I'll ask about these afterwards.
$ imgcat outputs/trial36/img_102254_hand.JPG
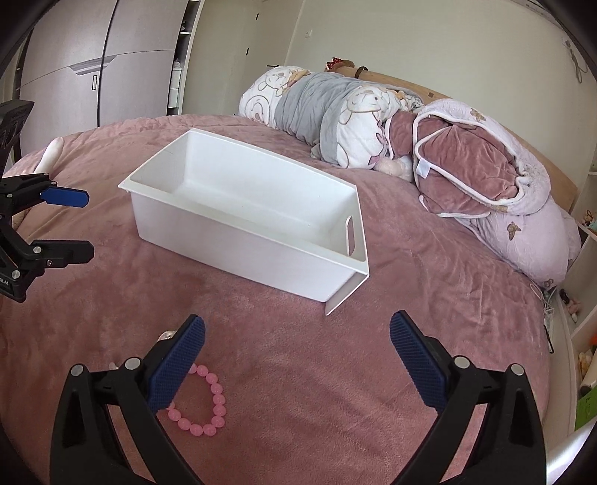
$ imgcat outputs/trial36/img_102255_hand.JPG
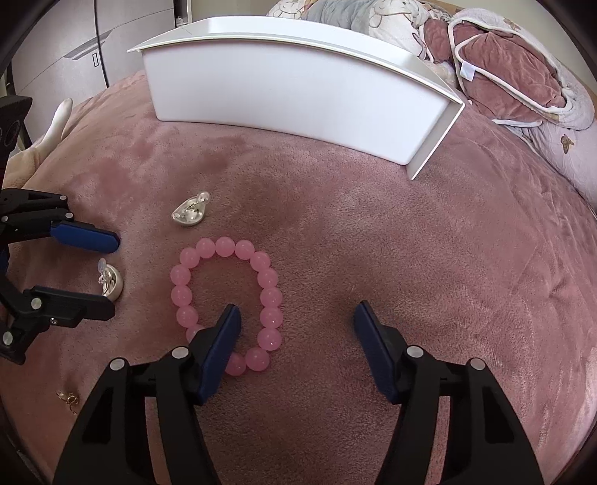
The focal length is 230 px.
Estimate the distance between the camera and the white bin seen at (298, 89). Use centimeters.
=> Its depth is about 15.5 centimetres.
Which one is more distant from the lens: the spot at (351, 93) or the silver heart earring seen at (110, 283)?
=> The spot at (351, 93), it's more distant.
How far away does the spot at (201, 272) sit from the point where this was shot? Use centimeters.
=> It's 12.3 centimetres away.
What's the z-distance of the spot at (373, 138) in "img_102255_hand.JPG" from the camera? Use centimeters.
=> It's about 18.9 centimetres away.
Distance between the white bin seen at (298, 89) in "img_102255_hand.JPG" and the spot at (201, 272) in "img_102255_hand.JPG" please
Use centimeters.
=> Best guess: 15.7 centimetres.
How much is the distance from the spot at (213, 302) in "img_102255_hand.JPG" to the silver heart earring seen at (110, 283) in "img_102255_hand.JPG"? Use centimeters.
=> Roughly 6.9 centimetres.
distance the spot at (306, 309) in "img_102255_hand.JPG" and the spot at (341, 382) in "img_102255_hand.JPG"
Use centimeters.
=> Around 4.2 centimetres.
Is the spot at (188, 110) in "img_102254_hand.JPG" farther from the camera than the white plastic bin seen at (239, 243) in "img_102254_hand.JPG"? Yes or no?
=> yes
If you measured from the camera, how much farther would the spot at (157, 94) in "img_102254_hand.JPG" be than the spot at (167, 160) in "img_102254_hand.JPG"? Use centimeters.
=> I'd say 118.5 centimetres.
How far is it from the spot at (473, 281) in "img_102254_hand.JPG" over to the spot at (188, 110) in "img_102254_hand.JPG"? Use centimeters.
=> Looks like 297.6 centimetres.
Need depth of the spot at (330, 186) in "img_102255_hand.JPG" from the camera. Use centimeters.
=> I'd estimate 17.1 centimetres.
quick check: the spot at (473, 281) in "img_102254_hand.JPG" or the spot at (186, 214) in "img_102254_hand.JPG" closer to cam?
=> The spot at (186, 214) in "img_102254_hand.JPG" is nearer.
